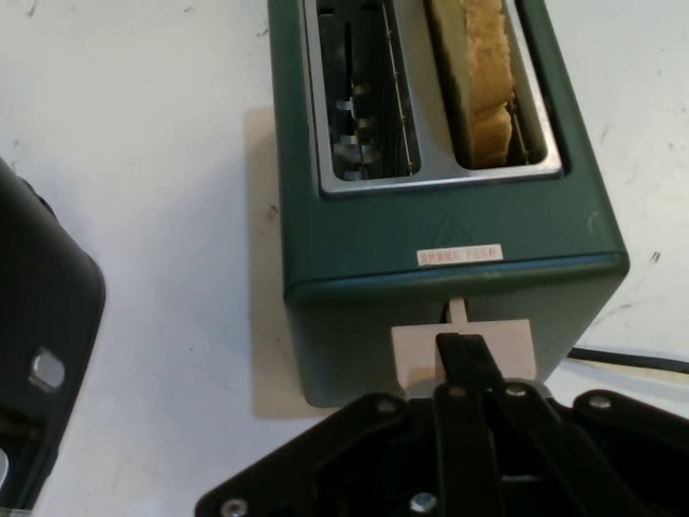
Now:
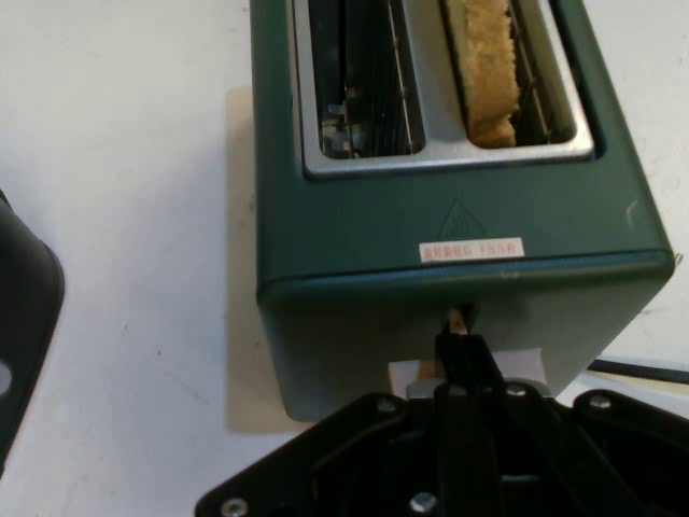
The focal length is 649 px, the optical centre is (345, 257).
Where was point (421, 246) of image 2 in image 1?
[418, 252]
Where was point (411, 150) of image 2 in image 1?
[410, 170]
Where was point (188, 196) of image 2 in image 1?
[212, 208]
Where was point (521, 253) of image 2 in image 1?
[500, 257]
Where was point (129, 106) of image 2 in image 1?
[156, 127]
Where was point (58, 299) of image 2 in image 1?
[100, 304]
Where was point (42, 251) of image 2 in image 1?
[86, 262]
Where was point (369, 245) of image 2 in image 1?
[376, 252]
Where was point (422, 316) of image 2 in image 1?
[421, 310]
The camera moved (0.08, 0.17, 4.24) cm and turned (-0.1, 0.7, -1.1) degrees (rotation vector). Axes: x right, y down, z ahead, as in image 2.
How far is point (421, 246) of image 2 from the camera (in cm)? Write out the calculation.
Match in image 1: (418, 252)
Lens distortion: small
Without the rotation = (418, 252) rotated by (0.1, -0.7, 1.1) degrees = (410, 252)
Disparity in x = 410 - 421 = -11 px
Pixels from centre = 410 - 345 = 65 px
Depth = (focal length * move right - pixels from centre * move ahead) / disparity = (649 * 0.08 - 65 * 4.24) / (-11) = (51.92 - 275.6) / (-11) = -223.68 / (-11) = 20.3 cm
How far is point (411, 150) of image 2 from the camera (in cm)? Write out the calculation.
Match in image 1: (410, 170)
Lens distortion: small
Without the rotation = (410, 170) rotated by (0.1, -0.7, 1.1) degrees = (404, 170)
Disparity in y = 170 - 150 = 20 px
Pixels from centre = 170 - 257 = -87 px
Depth = (focal length * move down - pixels from centre * move ahead) / disparity = (649 * 0.17 - (-87) * 4.24) / 20 = (110.33 - (-368.88)) / 20 = 479.21 / 20 = 24.0 cm
